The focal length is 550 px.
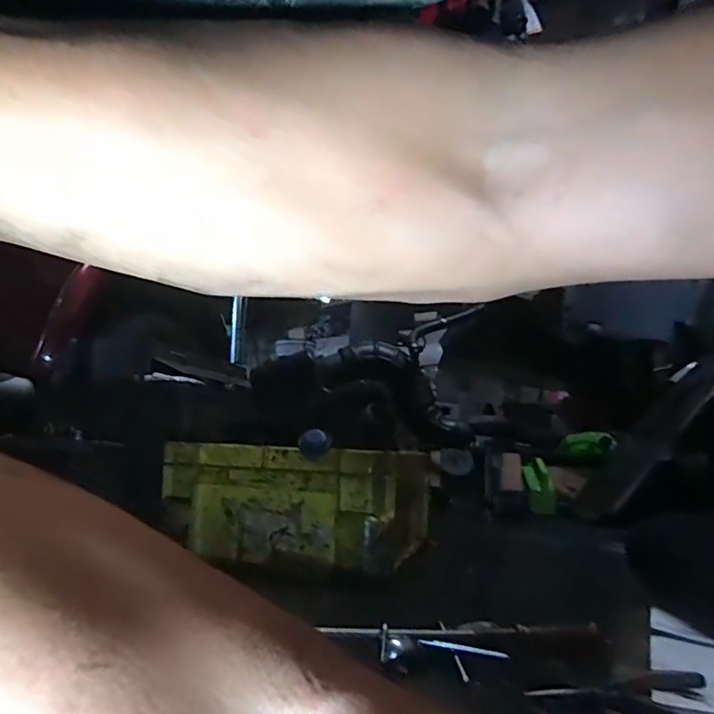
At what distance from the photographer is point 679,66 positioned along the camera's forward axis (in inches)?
6.53

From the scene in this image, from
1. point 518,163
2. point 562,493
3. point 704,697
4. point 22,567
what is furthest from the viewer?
point 562,493

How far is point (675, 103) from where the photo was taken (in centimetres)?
16.4

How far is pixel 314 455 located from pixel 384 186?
0.68 metres

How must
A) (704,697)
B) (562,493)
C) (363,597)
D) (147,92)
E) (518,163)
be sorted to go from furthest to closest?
(562,493), (363,597), (704,697), (518,163), (147,92)

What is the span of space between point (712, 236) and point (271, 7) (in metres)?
0.16

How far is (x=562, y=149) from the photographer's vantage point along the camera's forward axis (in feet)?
0.58

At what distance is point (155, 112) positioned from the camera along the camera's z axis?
16.2 centimetres

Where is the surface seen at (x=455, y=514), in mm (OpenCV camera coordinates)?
(284, 464, 1623)

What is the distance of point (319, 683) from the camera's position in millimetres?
139

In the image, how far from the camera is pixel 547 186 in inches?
7.08

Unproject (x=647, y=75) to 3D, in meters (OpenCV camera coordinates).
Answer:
(0.081, -0.078, 0.169)

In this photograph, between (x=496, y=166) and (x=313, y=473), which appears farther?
(x=313, y=473)

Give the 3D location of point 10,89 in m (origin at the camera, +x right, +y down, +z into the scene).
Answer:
(-0.098, -0.076, 0.153)

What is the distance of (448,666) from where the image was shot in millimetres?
501

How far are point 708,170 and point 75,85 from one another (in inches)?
7.02

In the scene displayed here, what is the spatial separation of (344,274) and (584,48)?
3.82 inches

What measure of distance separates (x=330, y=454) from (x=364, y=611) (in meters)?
0.23

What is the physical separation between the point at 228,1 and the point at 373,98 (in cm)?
6.5

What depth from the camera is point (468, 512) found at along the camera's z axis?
1647 mm

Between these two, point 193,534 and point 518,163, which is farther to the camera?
point 193,534

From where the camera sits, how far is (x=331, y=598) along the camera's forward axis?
776 millimetres

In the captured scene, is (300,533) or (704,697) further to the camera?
(300,533)
